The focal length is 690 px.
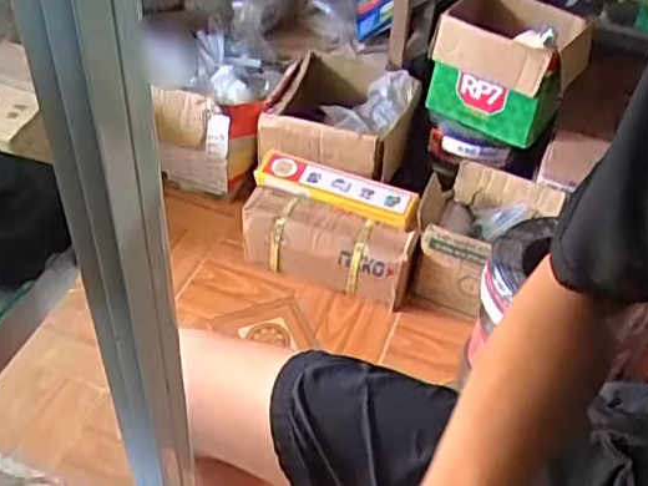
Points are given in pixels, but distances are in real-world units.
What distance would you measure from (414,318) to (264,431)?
0.679 meters

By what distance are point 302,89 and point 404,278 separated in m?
0.392

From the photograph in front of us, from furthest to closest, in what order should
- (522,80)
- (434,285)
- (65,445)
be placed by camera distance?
(434,285)
(522,80)
(65,445)

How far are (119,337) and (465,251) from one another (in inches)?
36.47

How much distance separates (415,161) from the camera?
4.249ft

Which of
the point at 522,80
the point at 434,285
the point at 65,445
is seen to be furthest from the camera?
the point at 434,285

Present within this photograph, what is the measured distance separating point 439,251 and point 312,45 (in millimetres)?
443

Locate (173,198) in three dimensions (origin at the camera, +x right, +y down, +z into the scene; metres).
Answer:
(-0.289, -0.085, 1.334)

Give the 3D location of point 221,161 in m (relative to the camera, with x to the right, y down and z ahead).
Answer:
(-0.201, -0.160, 1.355)

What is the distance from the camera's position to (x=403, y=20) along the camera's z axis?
4.076 ft

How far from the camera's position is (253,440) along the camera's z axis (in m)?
0.580

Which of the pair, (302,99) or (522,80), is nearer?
(522,80)

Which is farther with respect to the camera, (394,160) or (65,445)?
(394,160)

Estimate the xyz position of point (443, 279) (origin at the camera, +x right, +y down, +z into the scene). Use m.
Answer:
(0.208, 0.064, 1.208)

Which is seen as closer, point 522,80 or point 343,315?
point 522,80

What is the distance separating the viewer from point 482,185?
124.1 centimetres

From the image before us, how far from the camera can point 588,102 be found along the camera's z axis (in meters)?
1.251

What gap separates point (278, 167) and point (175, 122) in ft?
0.706

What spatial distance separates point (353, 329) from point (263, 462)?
2.168 ft

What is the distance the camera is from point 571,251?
389 millimetres

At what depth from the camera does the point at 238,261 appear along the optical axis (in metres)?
1.337

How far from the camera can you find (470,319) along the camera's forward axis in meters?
1.229

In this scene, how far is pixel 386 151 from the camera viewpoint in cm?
121.1
